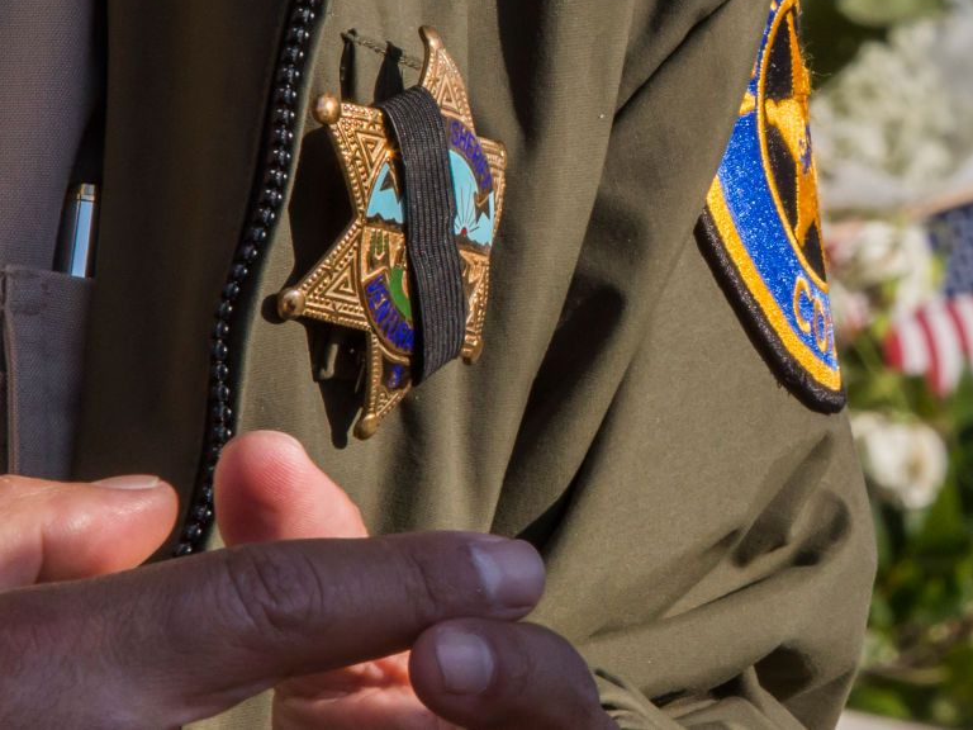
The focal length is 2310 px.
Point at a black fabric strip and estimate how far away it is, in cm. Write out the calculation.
Location: (428, 227)
Edges: (416, 86), (444, 364)
Size in the image = √((444 − 416)² + (364 − 86)²) = 279 px
Real size ≈ 4.6 cm
Depth = focal length × real size ÷ size in the image = 2310 × 4.6 ÷ 279 = 38.1 cm
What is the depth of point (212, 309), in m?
0.362
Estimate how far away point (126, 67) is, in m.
0.372
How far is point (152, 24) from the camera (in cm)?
37.2
